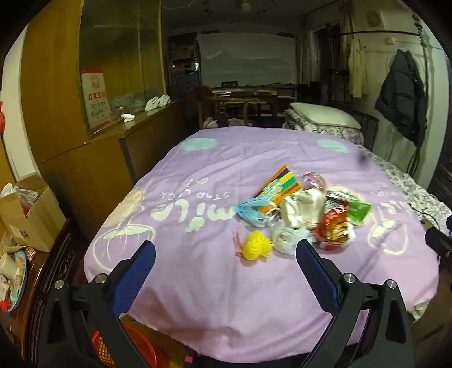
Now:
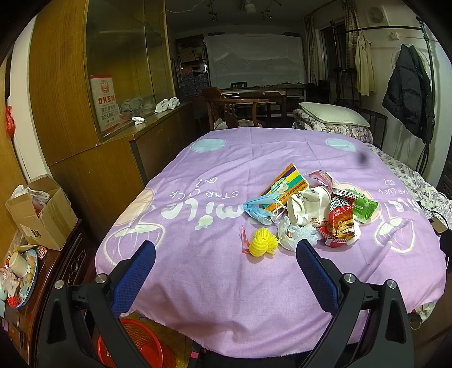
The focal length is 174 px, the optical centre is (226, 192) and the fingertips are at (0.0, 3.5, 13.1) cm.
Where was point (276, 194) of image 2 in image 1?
[269, 196]
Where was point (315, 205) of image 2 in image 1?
[309, 208]
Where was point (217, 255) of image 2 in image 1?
[209, 258]
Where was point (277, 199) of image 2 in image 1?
[271, 200]
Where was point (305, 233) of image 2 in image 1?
[300, 236]
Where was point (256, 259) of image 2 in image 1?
[250, 262]
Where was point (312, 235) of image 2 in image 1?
[307, 238]
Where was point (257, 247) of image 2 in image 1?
[250, 250]
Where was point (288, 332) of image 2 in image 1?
[285, 336]
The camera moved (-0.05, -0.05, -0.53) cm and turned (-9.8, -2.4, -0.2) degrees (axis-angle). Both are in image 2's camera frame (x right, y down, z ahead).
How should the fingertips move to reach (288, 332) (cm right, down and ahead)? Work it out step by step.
In image 1: (285, 336)
Lens distortion: too large to triangulate
Estimated depth ≈ 17.4 cm
Right of the camera ≈ 8.7 cm
Down from the camera ≈ 19.7 cm
Offset = (right, down, depth) - fingertips = (8.7, 19.7, 17.4) - (0.0, 3.5, 13.1) = (8.7, 16.2, 4.3) cm
Is that point where the fingertips would close? no
